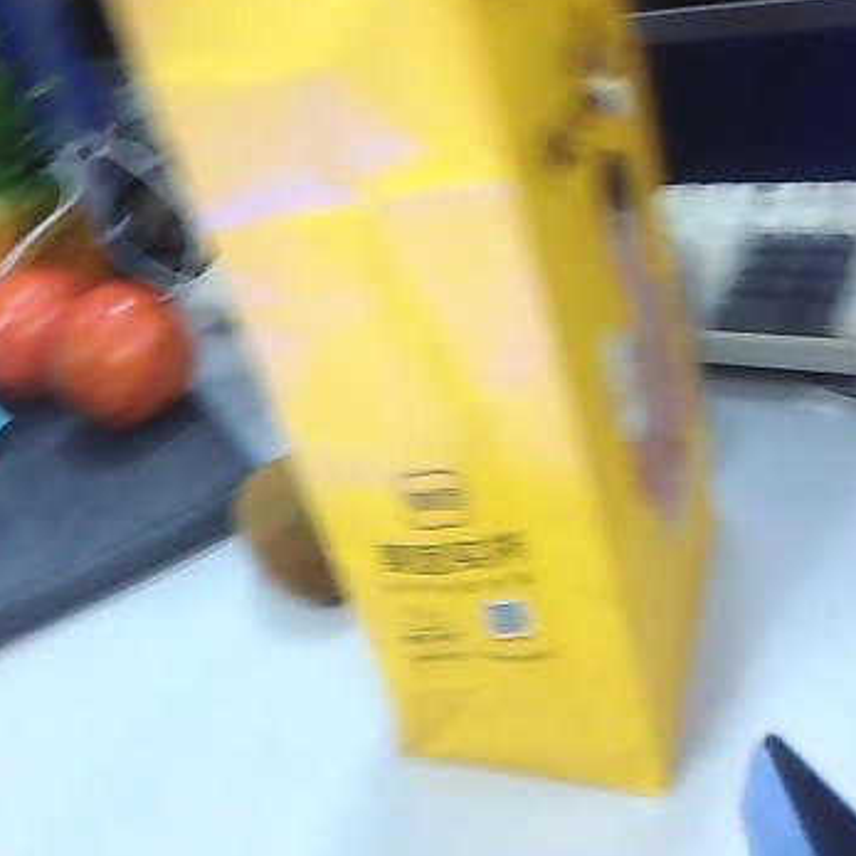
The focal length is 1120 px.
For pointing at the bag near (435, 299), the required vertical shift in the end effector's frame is down.
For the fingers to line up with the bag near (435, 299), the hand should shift 0.3 in to the right.
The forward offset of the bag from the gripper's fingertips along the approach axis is 7.7 in.
